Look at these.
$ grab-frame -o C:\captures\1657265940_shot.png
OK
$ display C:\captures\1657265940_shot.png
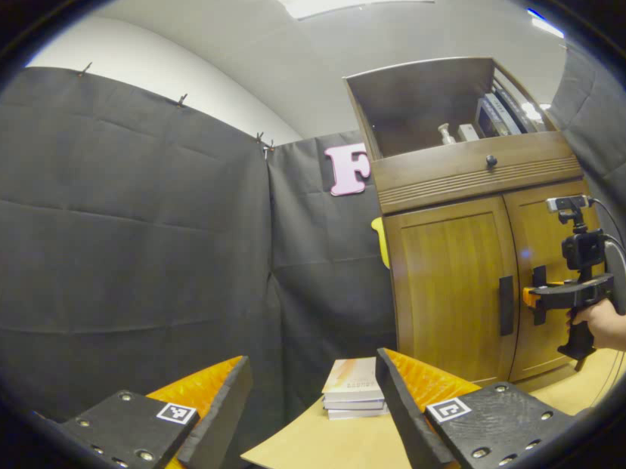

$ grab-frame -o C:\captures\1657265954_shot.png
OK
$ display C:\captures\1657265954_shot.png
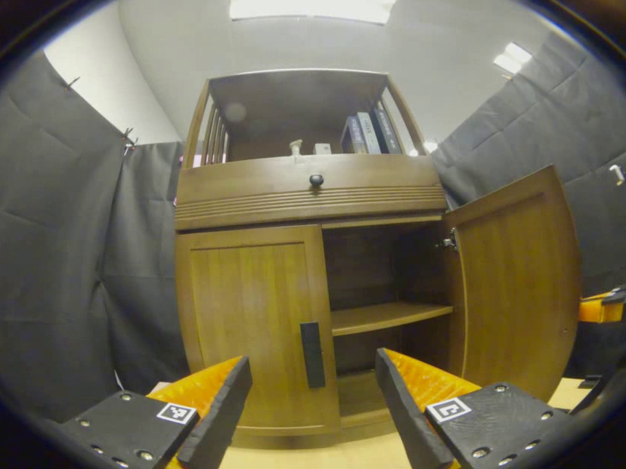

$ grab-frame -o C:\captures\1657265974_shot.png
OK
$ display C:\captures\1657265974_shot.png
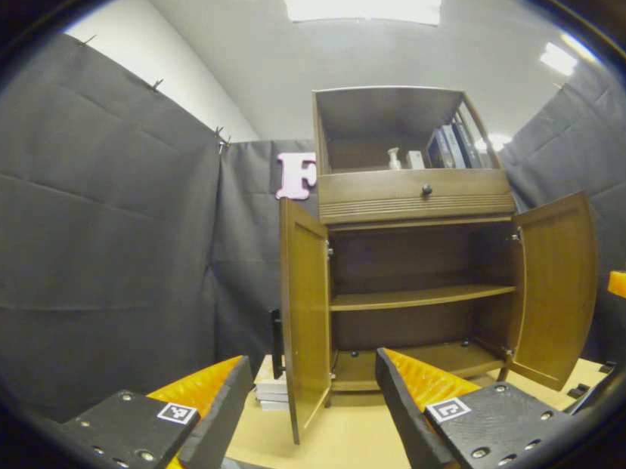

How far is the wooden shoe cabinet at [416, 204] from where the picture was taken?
About 62.1 centimetres
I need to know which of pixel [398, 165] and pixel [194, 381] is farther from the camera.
Pixel [398, 165]
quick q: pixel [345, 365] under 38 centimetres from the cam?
Nope
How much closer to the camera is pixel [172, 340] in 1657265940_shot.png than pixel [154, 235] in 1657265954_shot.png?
33.5 centimetres
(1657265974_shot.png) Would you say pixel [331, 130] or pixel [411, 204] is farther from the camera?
Pixel [331, 130]
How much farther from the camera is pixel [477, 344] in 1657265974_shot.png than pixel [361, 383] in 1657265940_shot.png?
12.5 centimetres
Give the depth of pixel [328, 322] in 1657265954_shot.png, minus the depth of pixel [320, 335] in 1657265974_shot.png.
-7.5 centimetres
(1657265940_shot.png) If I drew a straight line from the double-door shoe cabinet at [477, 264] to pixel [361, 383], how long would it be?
About 50.2 centimetres
